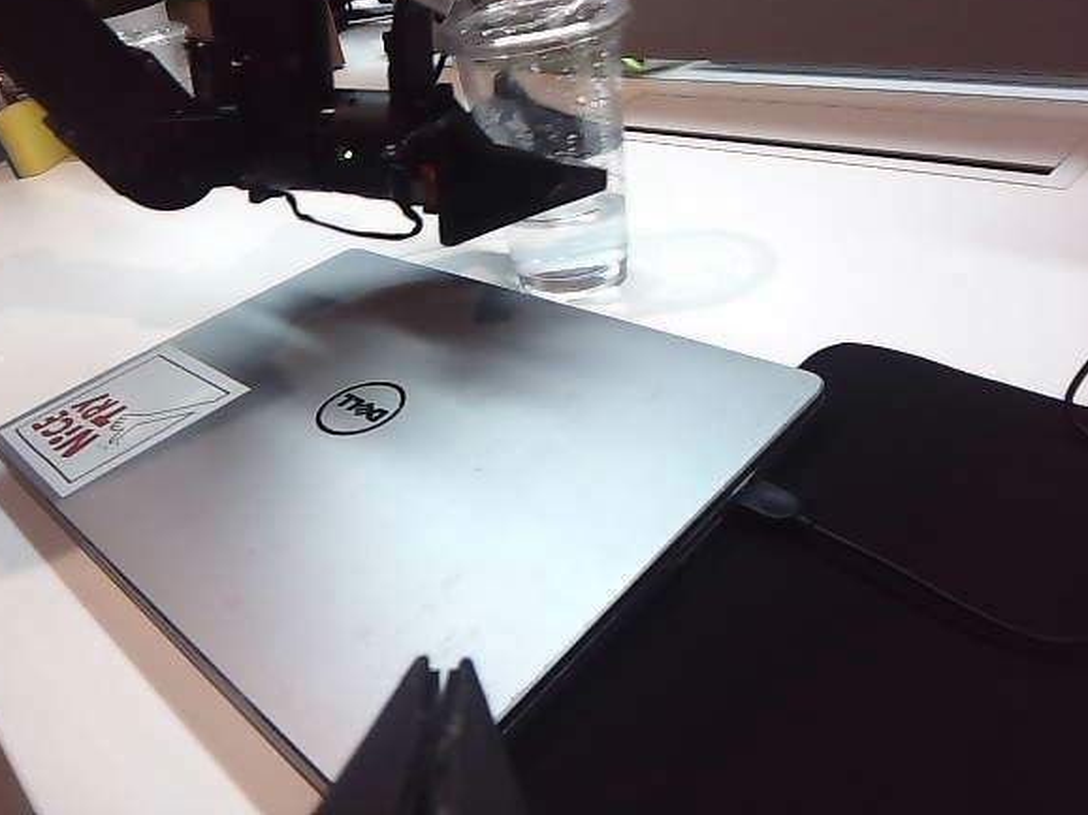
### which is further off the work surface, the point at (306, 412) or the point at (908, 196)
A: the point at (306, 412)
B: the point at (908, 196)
A

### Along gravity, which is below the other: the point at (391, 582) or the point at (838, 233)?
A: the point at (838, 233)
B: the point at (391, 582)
A

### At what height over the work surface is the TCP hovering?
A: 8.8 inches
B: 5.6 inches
B

